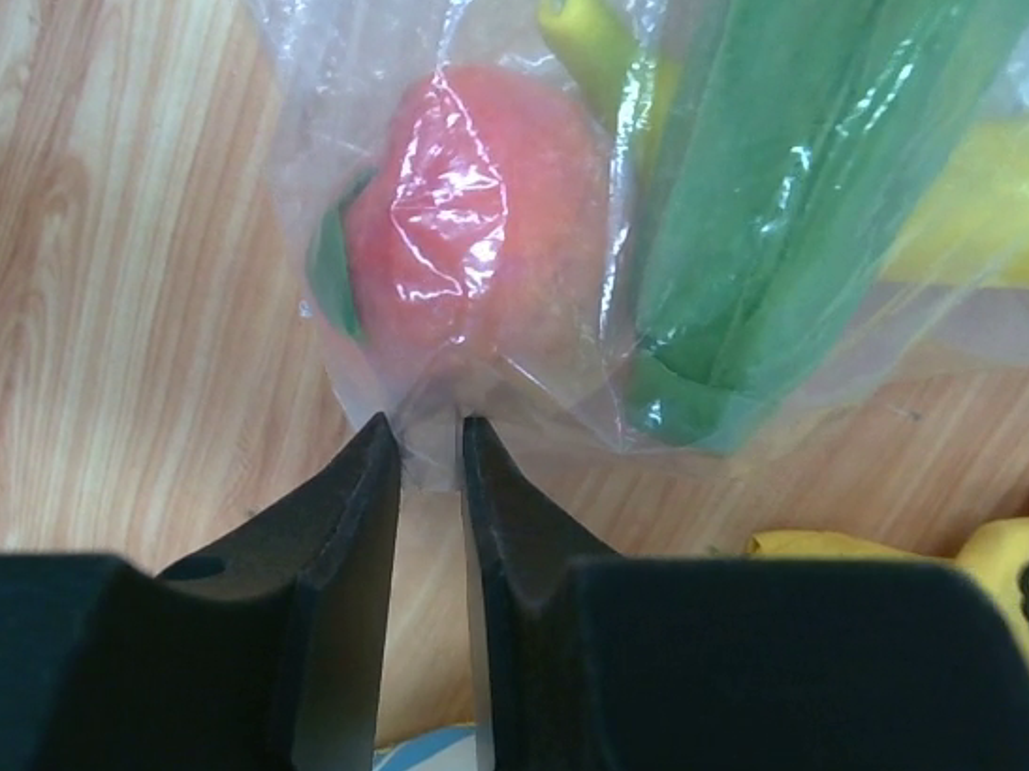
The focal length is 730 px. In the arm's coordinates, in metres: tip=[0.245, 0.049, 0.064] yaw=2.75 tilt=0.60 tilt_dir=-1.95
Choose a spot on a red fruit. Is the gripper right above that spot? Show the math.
Red fruit: at (476, 224)
Going straight down, the gripper lands at: (431, 422)
Offset right in the image ~ 0.010 m
Offset up in the image ~ 0.042 m
Image right, in the arm's axes = (cos(yaw), sin(yaw)) = (cos(2.75), sin(2.75)) = (-0.924, 0.382)
Image up, in the arm's axes = (-sin(yaw), cos(yaw)) = (-0.382, -0.924)
Move = offset right * image right + offset up * image up = 0.010 * (-0.924, 0.382) + 0.042 * (-0.382, -0.924) = (-0.025, -0.035) m
New position = tip + move = (0.245, 0.049) + (-0.025, -0.035) = (0.220, 0.014) m
Length of the move = sqrt((-0.025)**2 + (-0.035)**2) = 0.043 m
Lined up (within 0.02 m)? 0.043 >= 0.02, so no
